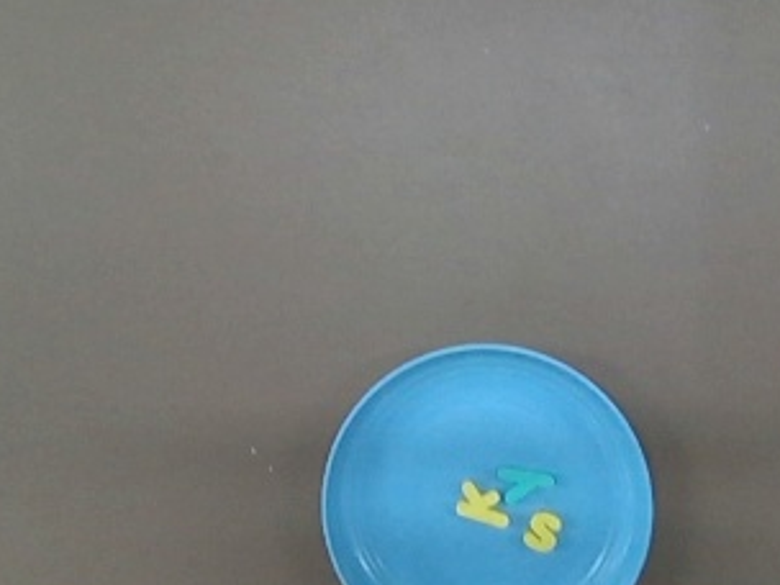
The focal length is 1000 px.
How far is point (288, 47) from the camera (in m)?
0.624
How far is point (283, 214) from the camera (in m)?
0.627
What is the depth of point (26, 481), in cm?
64.3
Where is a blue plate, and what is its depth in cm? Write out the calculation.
Position in the image: (486, 475)
Edge pixels: (324, 508), (652, 508)
Span in pixels = 652 - 324 = 328 px
Real span ≈ 19.8 cm
Depth = focal length * real span / span in pixels = 1000 * 19.8 / 328 = 60.4 cm
